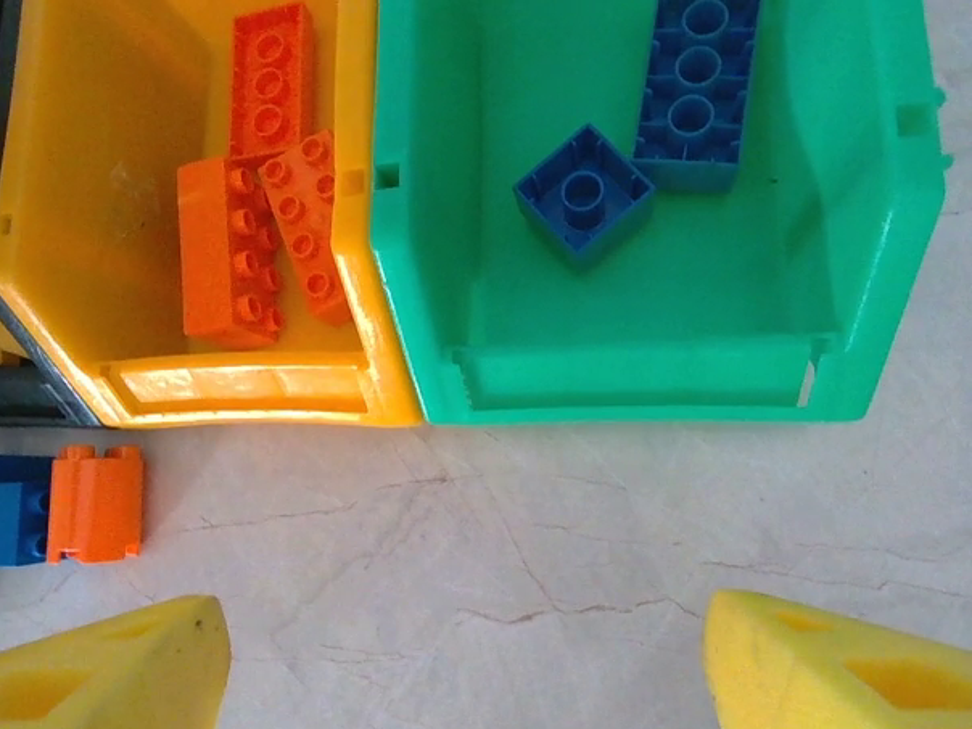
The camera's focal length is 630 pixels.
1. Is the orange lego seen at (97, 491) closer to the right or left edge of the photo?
left
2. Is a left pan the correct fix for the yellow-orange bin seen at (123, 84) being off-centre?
yes
